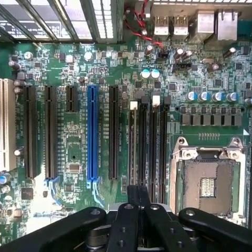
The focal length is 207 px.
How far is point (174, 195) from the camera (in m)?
0.208
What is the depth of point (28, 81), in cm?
20.2
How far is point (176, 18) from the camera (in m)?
0.184
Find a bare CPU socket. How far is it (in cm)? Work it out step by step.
Position in the image: (208, 178)
Opposite edges: (185, 186), (231, 187)
Size in pixels = √((231 − 185)² + (187 − 186)²) = 46 px
Actual size ≈ 4.8 cm
Depth = focal length × actual size / size in pixels = 207 × 4.8 / 46 = 21.6 cm
